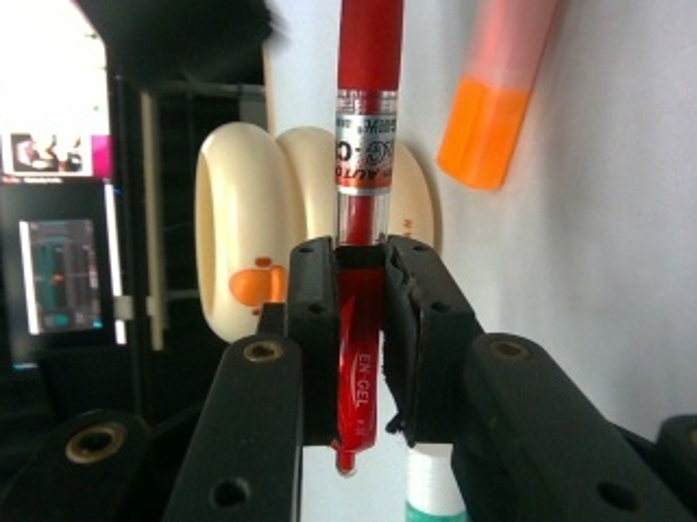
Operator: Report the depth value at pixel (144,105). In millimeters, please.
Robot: It's roughly 1152 mm from the lens.
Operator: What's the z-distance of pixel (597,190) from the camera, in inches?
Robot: 5.7 in, roughly.
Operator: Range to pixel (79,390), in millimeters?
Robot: 1340 mm.
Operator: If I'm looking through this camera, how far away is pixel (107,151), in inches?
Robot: Estimated at 60.6 in.
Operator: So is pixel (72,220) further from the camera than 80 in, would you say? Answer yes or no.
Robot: No
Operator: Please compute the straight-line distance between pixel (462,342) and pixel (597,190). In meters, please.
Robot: Around 0.094 m, point to point.
